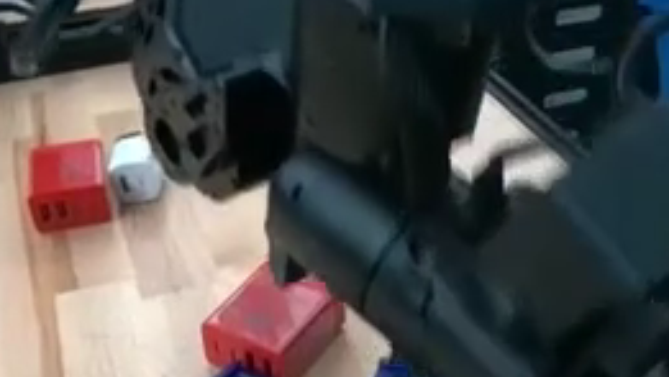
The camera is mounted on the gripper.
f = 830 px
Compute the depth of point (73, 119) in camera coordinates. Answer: 597 mm
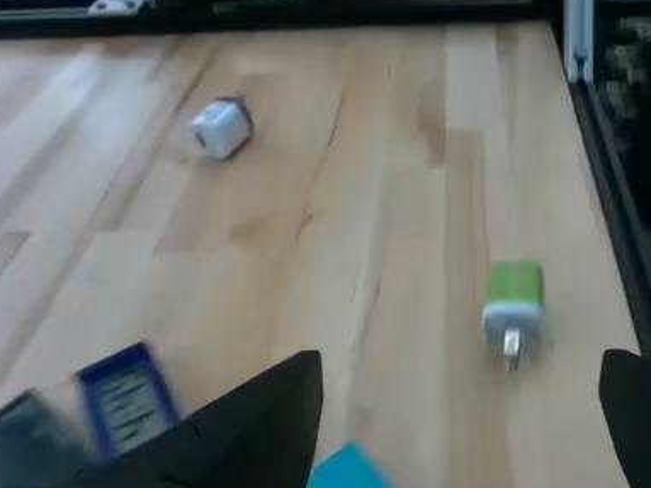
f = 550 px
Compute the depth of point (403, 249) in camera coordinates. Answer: 322 mm
